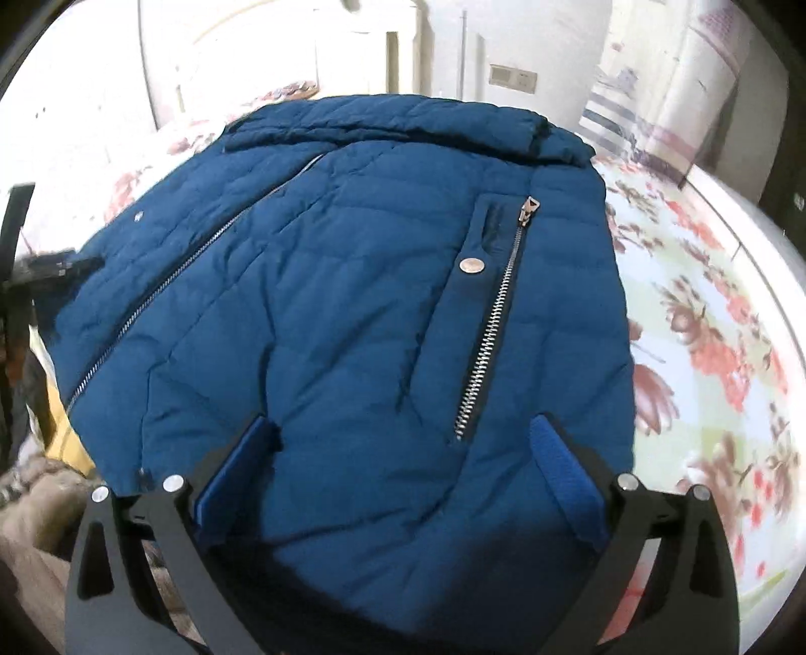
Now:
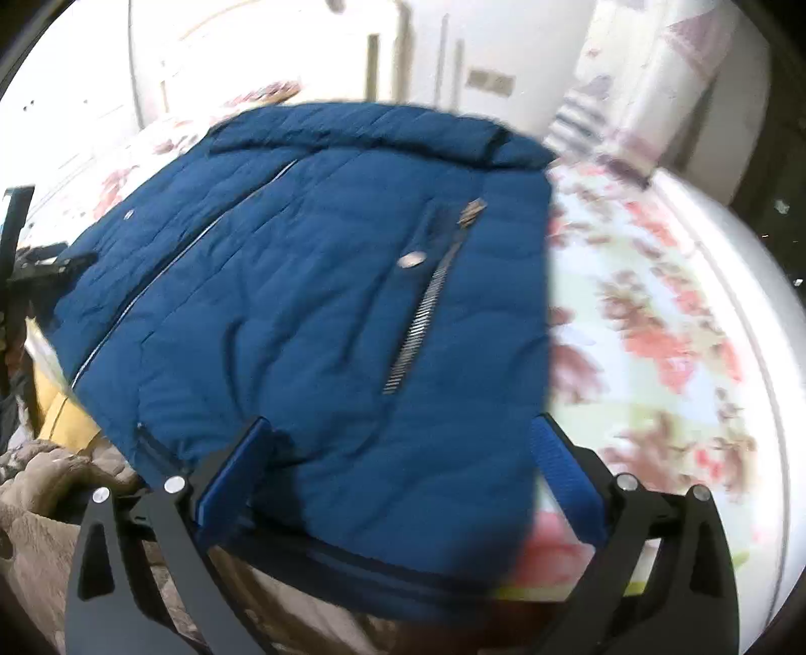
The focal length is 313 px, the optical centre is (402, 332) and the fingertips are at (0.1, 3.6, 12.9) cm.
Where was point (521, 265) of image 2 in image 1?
[592, 273]
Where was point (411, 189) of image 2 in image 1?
[457, 184]
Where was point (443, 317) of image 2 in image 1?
[513, 338]
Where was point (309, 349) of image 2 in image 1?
[357, 382]
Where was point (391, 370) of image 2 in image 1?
[462, 408]
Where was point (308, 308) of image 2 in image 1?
[352, 327]
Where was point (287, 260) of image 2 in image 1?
[321, 267]
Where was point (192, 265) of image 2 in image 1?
[205, 272]
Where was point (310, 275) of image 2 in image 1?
[350, 286]
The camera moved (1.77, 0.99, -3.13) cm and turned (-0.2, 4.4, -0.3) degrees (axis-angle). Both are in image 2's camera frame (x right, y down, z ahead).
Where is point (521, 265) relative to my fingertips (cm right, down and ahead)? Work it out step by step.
Match in image 1: (592, 273)
Lens distortion: too large to triangulate
Depth ≈ 18.8 cm
Right of the camera ≈ 7.6 cm
Down from the camera ≈ -4.3 cm
Offset = (right, down, depth) - fingertips = (7.6, -4.3, 18.8) - (0.1, 3.6, 12.9) = (7.5, -7.9, 5.9) cm
Between the fingers? no
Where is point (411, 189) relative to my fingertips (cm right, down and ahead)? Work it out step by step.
Match in image 1: (457, 184)
Lens distortion: too large to triangulate
Depth ≈ 24.2 cm
Right of the camera ≈ 0.8 cm
Down from the camera ≈ -12.0 cm
Offset = (right, down, depth) - fingertips = (0.8, -12.0, 24.2) - (0.1, 3.6, 12.9) = (0.7, -15.6, 11.3) cm
Between the fingers? no
